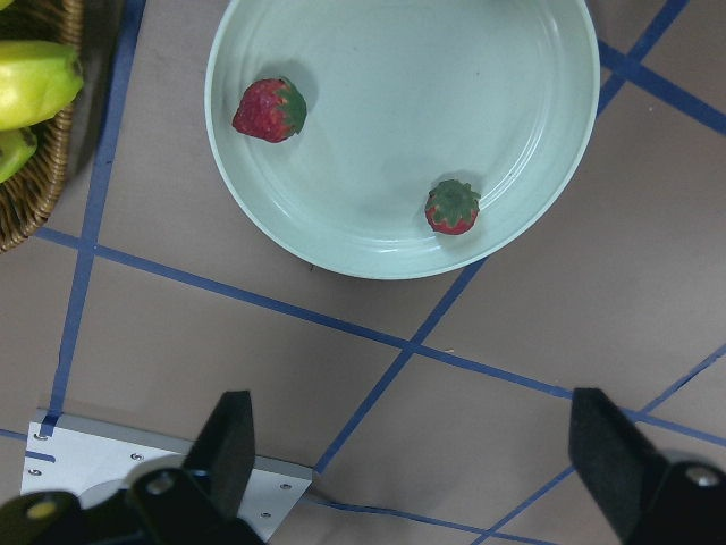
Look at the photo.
Query: Quick check: width of the strawberry at column 270, row 114? A rough figure will do.
Result: 3 cm
Query: How far does the plate at column 424, row 91 lie from the point of view of this shot? A rough figure will do.
Result: 28 cm
Query: How far is the strawberry at column 270, row 114 from me, looking through this camera? A rough figure will do.
Result: 25 cm
